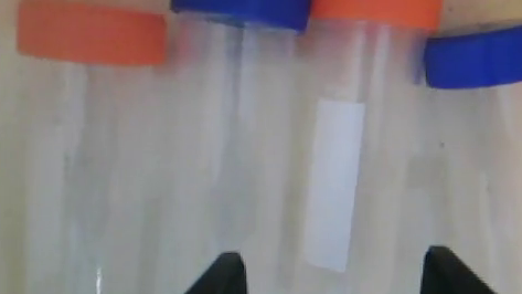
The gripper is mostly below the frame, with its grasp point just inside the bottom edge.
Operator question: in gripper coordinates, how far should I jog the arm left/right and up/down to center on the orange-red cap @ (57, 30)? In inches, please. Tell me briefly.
Shift 2.5 in left and 2.0 in up.
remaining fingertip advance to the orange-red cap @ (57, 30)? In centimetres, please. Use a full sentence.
To be level with the orange-red cap @ (57, 30), the gripper must still advance 2.9 cm.
